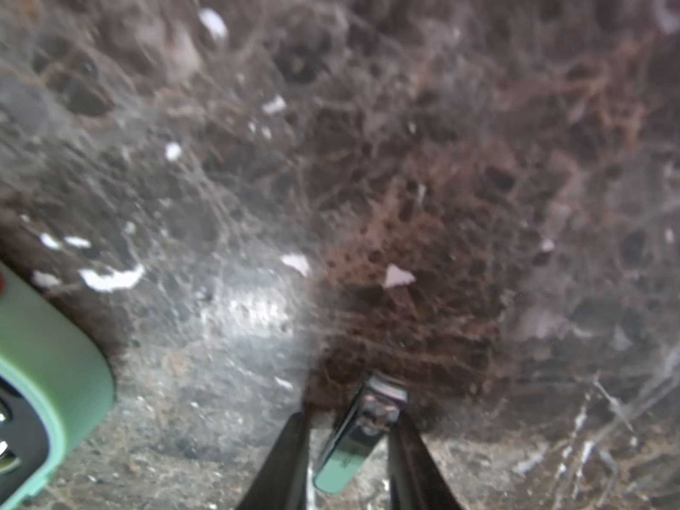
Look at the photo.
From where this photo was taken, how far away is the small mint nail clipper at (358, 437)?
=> The small mint nail clipper at (358, 437) sits about 8.7 cm away.
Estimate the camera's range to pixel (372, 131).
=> About 6.8 cm from the camera.
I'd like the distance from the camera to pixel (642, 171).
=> 6.4 cm, roughly.
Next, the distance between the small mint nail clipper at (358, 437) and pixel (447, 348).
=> It's about 3.8 cm.
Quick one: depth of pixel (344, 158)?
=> Its depth is about 7.1 cm.
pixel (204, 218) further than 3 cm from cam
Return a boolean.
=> true
